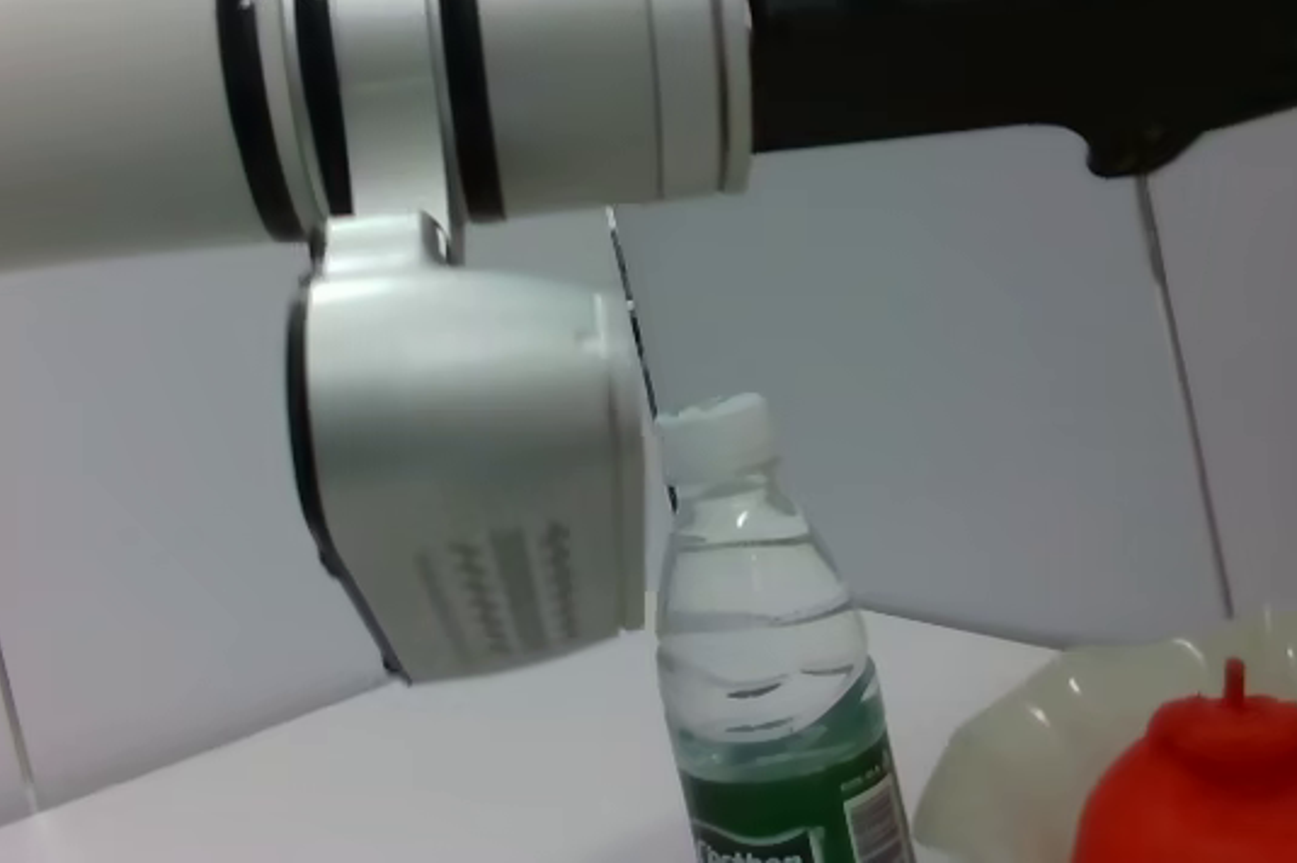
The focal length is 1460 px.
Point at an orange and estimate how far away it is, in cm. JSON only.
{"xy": [1218, 793], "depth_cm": 38.5}
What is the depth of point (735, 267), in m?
0.833
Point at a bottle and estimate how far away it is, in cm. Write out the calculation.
Location: (769, 670)
Edges: (657, 662), (861, 621)
Apparent size = sqrt((861 - 657)**2 + (662 - 621)**2) = 208 px
True size ~ 5.7 cm
Distance from the camera = focal length * true size / apparent size = 1460 * 5.7 / 208 = 40.0 cm
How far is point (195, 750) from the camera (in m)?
0.811
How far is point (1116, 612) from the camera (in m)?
0.641
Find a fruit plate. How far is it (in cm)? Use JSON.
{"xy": [1026, 767], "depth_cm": 45.2}
